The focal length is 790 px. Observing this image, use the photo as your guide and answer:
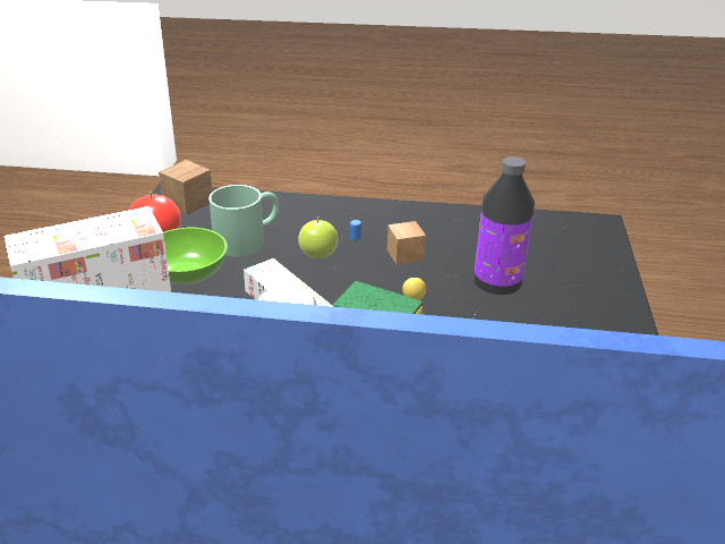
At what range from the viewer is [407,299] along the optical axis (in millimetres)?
1056

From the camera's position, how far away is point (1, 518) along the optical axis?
70.3 cm

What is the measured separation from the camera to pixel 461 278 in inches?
46.13

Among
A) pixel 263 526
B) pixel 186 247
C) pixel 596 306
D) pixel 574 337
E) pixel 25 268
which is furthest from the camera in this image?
pixel 186 247

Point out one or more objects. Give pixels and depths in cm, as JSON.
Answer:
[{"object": "ball", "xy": [415, 288], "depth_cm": 109.9}, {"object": "bowl", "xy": [193, 254], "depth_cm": 119.6}, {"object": "block", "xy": [186, 186], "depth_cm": 129.1}, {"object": "mug", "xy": [240, 220], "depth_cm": 117.7}]

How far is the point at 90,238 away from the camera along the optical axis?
843 mm

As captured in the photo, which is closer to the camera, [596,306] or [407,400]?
[407,400]

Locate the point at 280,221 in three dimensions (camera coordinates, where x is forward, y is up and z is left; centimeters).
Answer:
(130.2, 8.3, 13.6)

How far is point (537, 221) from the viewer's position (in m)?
1.32

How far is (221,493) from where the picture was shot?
2.117ft

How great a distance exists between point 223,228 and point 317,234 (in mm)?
143

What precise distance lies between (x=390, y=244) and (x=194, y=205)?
0.35m

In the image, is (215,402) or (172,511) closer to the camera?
(215,402)

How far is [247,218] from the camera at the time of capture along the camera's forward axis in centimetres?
118.0

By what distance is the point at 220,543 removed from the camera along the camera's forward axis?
681mm

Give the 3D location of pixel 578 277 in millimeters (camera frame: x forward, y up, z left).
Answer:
(1181, -7, -315)

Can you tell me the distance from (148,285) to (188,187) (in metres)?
0.44

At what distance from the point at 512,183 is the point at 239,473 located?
1.951 ft
